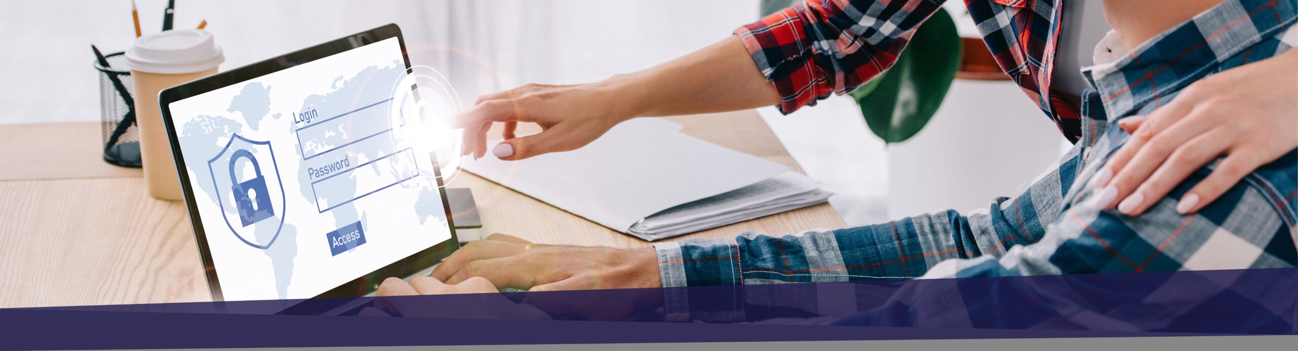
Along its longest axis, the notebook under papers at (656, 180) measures 0.362m.
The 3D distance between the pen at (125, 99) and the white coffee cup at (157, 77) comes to 0.126m.
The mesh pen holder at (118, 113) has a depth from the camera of 1.218m.
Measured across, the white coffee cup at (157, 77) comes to 0.076m.
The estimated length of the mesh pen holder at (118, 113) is 0.116m.
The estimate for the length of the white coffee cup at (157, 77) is 0.153m.
